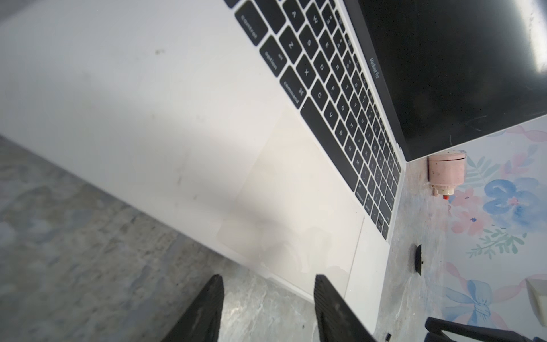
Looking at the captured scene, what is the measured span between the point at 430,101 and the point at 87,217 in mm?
302

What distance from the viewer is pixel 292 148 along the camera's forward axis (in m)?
0.124

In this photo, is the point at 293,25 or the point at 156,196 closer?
the point at 156,196

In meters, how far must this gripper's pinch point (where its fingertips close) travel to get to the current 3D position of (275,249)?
0.019

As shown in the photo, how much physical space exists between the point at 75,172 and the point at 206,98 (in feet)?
0.173

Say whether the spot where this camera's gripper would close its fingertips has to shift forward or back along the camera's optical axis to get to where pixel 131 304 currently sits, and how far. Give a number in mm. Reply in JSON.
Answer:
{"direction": "back", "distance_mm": 23}

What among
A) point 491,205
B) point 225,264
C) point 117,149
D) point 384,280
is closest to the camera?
point 117,149

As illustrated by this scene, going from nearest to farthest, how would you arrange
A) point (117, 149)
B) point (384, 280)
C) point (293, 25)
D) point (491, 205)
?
point (117, 149)
point (293, 25)
point (384, 280)
point (491, 205)

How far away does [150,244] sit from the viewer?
0.077 m

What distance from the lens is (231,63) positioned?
0.096 meters

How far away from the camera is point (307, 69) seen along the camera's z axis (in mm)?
132

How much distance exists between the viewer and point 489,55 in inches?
7.07

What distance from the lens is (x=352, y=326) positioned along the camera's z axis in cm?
6.2

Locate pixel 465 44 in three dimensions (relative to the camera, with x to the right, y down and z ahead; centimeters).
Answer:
(18.1, -11.2, 17.7)

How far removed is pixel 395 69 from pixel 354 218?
152 mm

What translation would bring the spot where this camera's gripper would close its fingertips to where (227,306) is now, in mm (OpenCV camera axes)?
(-21, 13, 2)

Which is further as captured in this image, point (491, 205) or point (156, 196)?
point (491, 205)

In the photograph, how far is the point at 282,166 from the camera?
11.7cm

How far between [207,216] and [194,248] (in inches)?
0.60

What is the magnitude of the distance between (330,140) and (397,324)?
27.2 cm

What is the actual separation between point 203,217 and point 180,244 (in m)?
0.014

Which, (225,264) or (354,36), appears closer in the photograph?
(225,264)

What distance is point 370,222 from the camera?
7.77 inches

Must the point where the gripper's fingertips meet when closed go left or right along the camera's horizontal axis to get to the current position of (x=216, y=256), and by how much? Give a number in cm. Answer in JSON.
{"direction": "left", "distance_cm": 2.6}

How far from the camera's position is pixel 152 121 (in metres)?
0.074

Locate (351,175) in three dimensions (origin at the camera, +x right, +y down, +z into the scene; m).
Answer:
(0.074, 0.001, 0.172)

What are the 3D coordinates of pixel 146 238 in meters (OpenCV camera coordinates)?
(-0.049, 0.024, 0.076)
